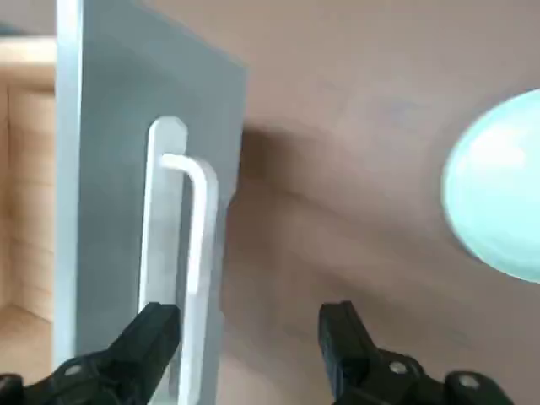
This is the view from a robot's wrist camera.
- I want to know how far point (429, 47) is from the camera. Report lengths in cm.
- Depth: 34.5cm.
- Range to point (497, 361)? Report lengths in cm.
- Looks like 34.9cm.
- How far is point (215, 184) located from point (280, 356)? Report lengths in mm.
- About 361mm.
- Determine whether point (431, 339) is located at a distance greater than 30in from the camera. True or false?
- false
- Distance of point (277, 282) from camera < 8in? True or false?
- false
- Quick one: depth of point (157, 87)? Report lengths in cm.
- That's 17.7cm.
